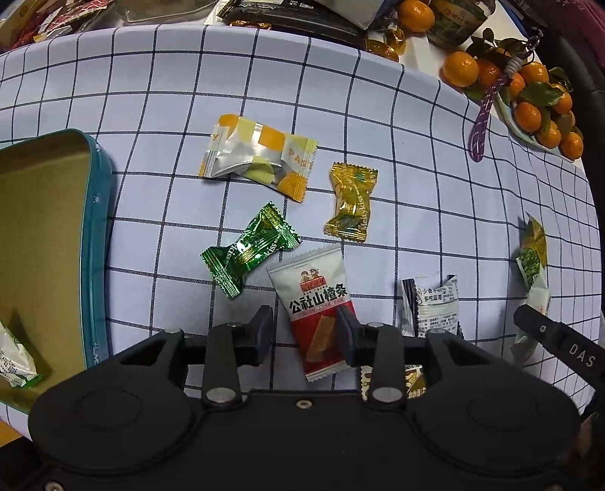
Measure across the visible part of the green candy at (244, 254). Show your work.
Real span ≈ 5.8 cm
Edge pixels: (213, 279), (287, 222)
Span in pixels = √((287 − 213)² + (279 − 222)²) = 93 px
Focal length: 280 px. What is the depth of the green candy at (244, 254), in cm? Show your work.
Distance = focal length × real span / span in pixels = 280 × 5.8 / 93 = 17.5 cm
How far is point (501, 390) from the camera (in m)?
0.051
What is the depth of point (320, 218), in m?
0.192
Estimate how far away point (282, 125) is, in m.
0.200
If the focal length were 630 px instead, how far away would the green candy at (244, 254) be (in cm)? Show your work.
Distance = focal length × real span / span in pixels = 630 × 5.8 / 93 = 39.3 cm
